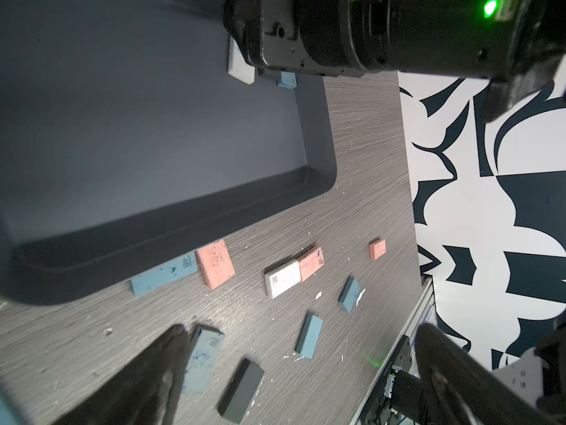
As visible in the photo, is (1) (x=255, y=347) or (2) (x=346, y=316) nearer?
(1) (x=255, y=347)

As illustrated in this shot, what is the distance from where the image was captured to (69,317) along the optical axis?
0.158 m

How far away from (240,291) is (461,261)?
0.618m

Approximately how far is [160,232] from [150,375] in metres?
0.127

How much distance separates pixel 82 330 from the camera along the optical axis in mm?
162

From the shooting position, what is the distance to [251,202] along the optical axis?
24.6cm

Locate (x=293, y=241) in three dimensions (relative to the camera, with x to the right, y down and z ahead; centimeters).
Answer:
(1.4, 3.2, 29.2)

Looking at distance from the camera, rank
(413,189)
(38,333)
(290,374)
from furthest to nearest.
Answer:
(413,189) → (290,374) → (38,333)

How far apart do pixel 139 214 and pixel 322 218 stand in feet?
0.721

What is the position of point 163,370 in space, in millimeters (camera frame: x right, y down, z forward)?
(-40, 50, 84)

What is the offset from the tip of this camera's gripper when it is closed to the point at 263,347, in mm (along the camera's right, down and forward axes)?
(-27, 88, 164)

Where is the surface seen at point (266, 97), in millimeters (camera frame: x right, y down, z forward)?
(-17, -119, 259)

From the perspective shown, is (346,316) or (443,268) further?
(443,268)

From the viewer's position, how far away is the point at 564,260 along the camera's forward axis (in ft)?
1.481

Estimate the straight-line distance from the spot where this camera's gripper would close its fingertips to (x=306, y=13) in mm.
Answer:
140

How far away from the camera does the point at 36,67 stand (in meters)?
0.143

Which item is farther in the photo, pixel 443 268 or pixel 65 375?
pixel 443 268

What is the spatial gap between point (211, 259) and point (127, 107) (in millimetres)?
124

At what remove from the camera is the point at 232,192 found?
232 mm

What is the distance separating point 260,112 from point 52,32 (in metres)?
0.157

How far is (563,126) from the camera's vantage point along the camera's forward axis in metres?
0.400

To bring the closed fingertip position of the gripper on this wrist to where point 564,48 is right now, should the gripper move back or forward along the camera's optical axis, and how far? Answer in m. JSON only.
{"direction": "back", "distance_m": 0.027}

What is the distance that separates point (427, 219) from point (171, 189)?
0.643 metres

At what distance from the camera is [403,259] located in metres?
0.536

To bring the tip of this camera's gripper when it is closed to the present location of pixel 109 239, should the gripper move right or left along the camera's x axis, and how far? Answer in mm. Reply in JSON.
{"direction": "left", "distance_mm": 122}

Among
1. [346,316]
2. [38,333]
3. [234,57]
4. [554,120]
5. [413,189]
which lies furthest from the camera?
[413,189]

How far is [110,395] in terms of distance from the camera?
65 millimetres
